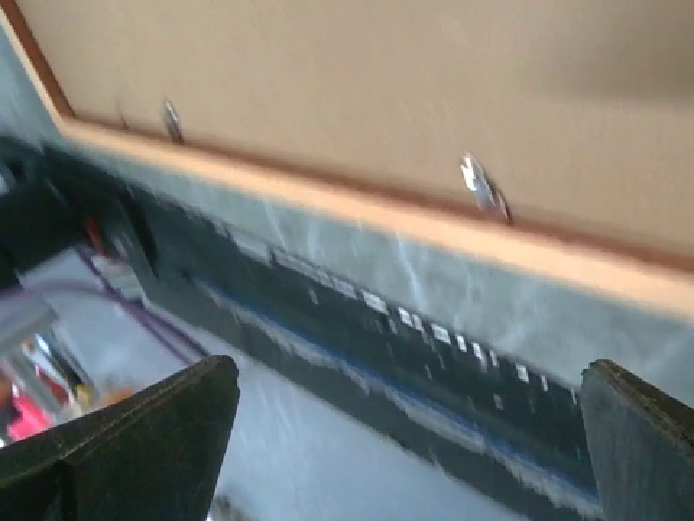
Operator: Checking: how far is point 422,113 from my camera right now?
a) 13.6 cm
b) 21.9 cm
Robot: b) 21.9 cm
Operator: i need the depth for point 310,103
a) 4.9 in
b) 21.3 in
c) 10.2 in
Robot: c) 10.2 in
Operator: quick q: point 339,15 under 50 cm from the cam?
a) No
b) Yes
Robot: b) Yes
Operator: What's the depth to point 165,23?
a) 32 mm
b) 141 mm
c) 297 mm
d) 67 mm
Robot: c) 297 mm
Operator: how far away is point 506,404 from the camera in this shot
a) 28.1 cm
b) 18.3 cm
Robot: a) 28.1 cm
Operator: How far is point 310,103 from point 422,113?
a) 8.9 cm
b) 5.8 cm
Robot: b) 5.8 cm
